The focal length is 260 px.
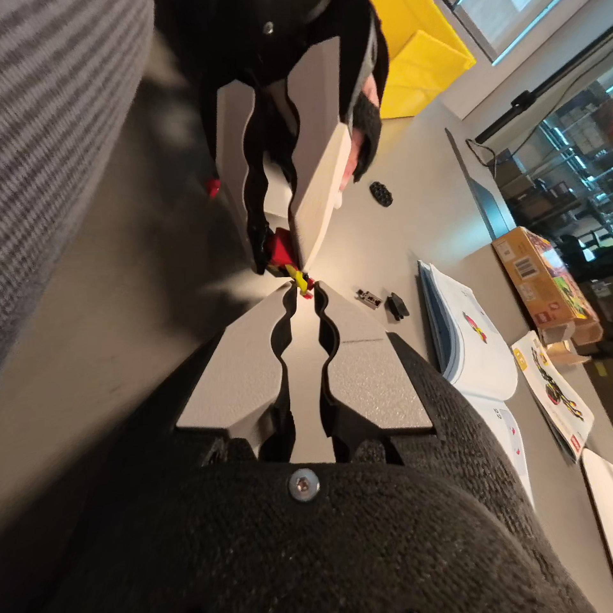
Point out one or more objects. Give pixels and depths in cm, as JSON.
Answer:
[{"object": "open instruction booklet", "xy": [471, 338], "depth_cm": 23.1}, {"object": "cardboard lego box", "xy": [544, 282], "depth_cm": 37.7}, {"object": "assembly", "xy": [278, 252], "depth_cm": 11.9}, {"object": "yellow bin", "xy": [421, 63], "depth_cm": 29.8}, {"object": "small grey plate", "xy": [368, 298], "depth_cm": 21.3}, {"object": "leaflet", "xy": [557, 398], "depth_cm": 32.5}]

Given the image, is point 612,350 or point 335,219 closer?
point 335,219

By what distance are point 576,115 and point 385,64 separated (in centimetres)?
385.8

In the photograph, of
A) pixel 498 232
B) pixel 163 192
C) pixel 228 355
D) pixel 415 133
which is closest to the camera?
pixel 228 355

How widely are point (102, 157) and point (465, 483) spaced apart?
0.435 feet

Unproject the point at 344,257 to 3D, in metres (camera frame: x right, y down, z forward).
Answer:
(0.033, -0.042, 0.221)

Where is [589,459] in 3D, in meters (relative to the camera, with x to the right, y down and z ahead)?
(0.346, 0.188, 0.315)

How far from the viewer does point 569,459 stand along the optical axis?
29.6cm

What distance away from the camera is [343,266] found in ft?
0.706

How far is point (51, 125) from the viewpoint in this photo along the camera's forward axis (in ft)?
0.190

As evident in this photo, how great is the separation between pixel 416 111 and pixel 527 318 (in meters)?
0.392

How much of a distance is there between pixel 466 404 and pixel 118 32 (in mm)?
147

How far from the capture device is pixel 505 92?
8.411 feet

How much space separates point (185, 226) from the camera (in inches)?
6.04

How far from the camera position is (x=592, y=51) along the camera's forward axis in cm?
54.1

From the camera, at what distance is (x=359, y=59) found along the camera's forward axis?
0.107 m

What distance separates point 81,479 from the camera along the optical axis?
0.094 meters

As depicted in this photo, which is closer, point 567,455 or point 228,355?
point 228,355
